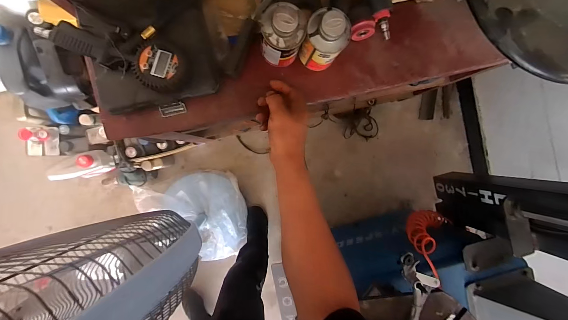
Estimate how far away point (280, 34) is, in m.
0.368
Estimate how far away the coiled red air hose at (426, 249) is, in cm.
93.2
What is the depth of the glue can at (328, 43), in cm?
40.8
